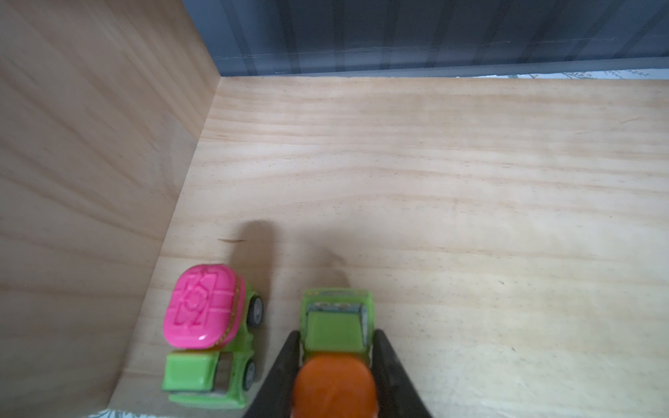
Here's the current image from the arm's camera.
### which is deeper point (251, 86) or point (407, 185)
point (251, 86)

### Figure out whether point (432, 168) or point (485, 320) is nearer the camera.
point (485, 320)

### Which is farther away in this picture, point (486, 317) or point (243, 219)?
point (243, 219)

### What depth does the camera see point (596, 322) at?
about 4.4 inches

